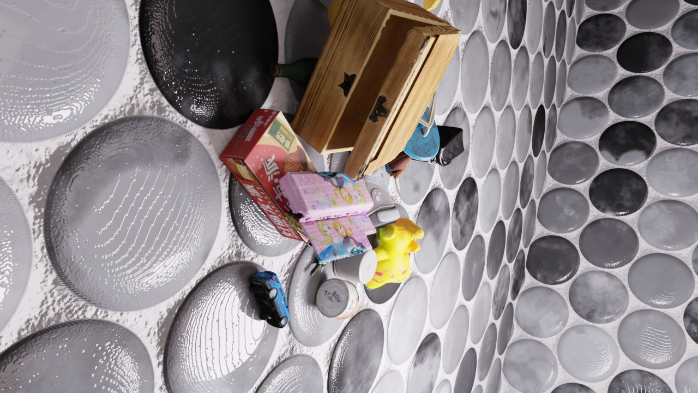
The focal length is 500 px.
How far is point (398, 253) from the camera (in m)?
1.177
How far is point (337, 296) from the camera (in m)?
1.050
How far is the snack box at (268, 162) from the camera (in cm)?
88.6
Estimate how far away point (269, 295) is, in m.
0.894
